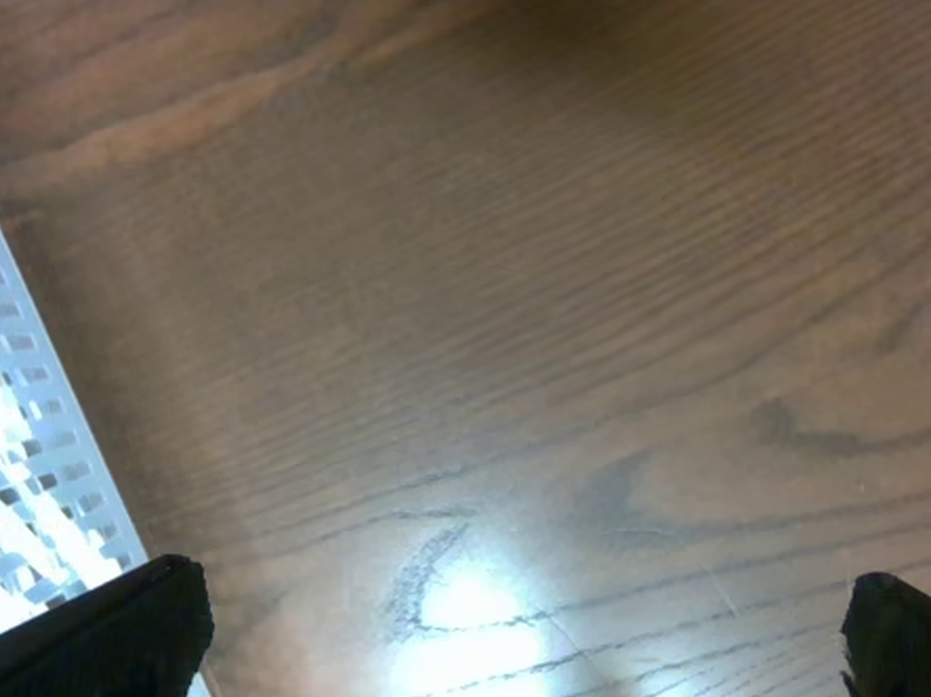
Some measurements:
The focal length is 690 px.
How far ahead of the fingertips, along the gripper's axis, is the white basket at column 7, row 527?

15.6 cm

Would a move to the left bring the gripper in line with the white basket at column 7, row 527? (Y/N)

Y

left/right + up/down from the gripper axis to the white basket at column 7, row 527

left: 21.7 cm, down: 10.7 cm

